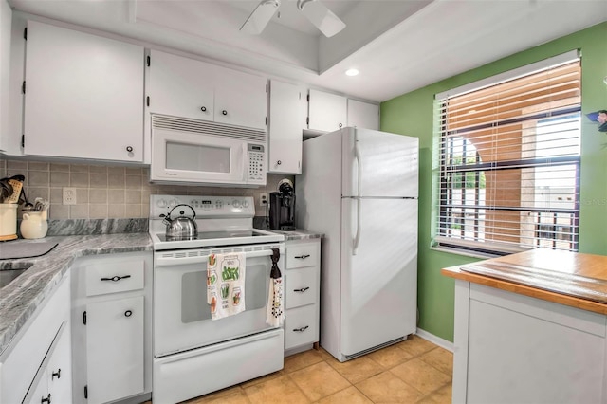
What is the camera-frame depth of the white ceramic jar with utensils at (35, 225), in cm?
174.6
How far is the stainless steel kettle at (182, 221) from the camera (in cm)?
192.1
